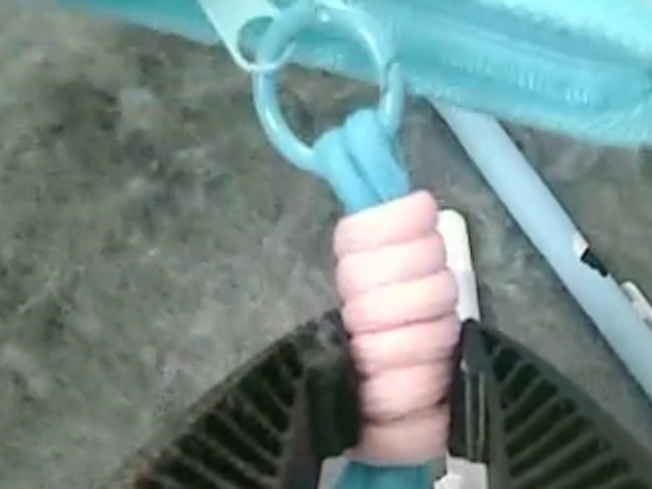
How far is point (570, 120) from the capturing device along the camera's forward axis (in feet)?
0.52

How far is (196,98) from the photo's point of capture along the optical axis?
23.7cm

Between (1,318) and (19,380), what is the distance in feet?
0.05

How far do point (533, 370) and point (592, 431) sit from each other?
0.02 m

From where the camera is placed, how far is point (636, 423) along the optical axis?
222 millimetres

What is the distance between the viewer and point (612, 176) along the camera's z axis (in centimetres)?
23.1

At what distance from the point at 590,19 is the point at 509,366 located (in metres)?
0.06

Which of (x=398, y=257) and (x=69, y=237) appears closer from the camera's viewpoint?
(x=398, y=257)

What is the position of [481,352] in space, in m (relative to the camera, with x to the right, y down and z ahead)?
(0.022, 0.015, 0.127)

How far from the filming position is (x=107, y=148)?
0.24 metres

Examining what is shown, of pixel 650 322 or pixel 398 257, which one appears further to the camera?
pixel 650 322

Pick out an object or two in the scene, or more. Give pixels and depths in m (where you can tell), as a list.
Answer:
- blue pen [598, 294]: 0.218 m
- ring [319, 71]

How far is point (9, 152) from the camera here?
0.24 meters

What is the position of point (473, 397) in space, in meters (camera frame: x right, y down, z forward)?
(0.020, 0.021, 0.122)

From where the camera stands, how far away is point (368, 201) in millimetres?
135

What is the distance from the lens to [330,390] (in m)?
0.12

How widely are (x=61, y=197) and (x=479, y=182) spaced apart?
10.3 centimetres
